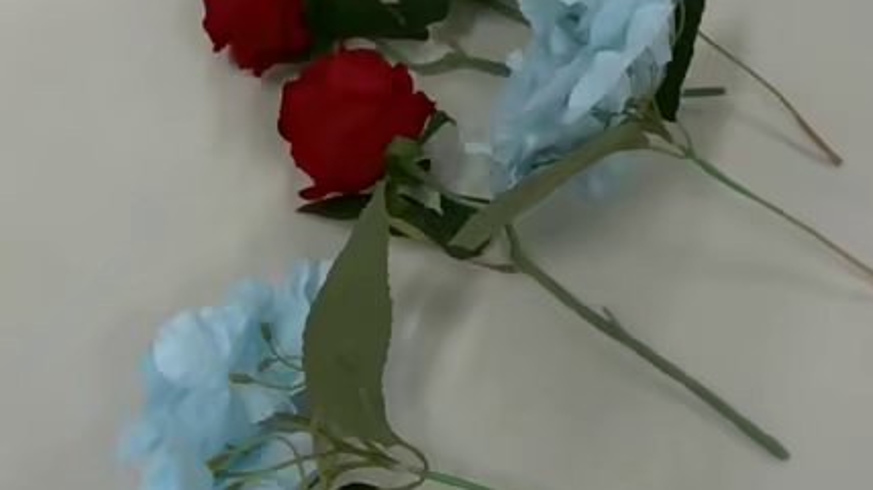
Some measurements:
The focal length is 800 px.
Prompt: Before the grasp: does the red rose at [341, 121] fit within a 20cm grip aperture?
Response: Yes.

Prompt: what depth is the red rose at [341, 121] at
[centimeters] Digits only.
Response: 38.7

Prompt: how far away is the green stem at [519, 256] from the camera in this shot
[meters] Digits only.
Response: 0.426

